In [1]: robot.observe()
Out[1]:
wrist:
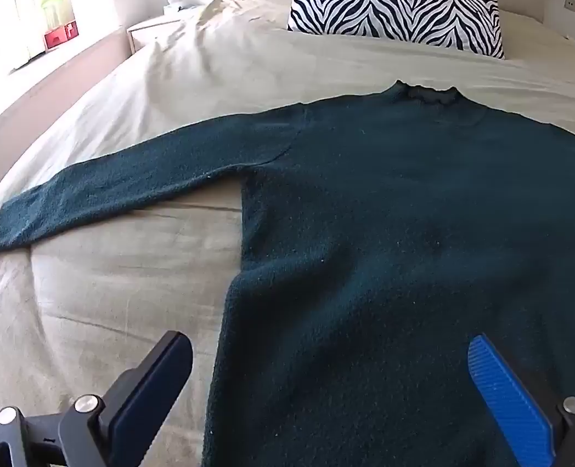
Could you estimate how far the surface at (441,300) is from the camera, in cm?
Around 22.2 cm.

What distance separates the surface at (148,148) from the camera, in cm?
Around 38.7 cm.

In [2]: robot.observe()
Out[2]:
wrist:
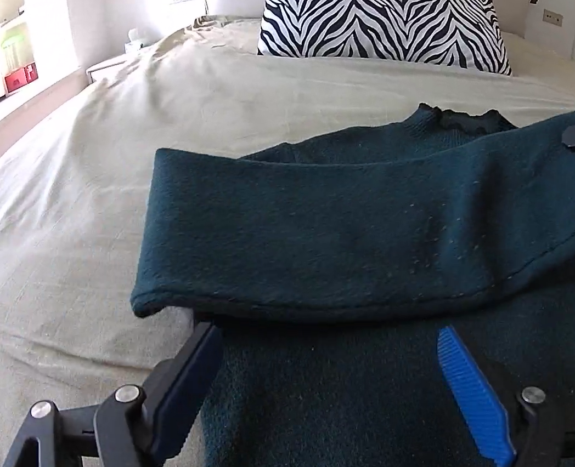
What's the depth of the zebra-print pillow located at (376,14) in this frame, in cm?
Around 59.8 cm.

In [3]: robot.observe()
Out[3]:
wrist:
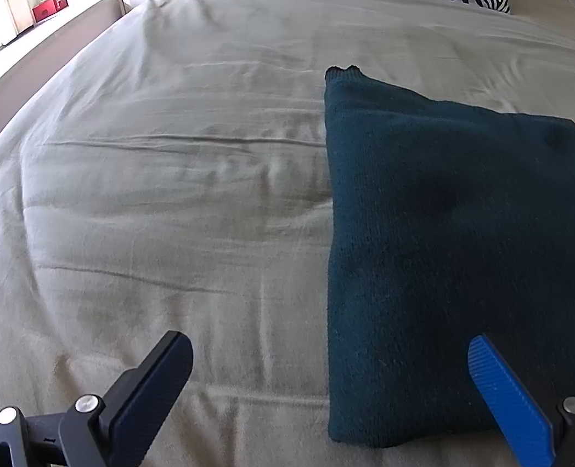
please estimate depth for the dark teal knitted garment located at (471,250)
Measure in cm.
Around 15.3 cm.

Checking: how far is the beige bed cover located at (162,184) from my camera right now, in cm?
Around 24.9 cm.

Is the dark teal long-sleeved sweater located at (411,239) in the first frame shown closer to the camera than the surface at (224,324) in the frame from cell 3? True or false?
False.

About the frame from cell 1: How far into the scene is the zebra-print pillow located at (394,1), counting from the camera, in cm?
Around 68.1 cm.

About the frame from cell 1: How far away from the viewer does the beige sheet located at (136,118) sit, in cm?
Around 44.9 cm.

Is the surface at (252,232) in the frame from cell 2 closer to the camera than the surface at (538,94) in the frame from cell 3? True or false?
True.

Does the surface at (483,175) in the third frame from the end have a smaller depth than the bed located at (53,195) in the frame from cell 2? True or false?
False.

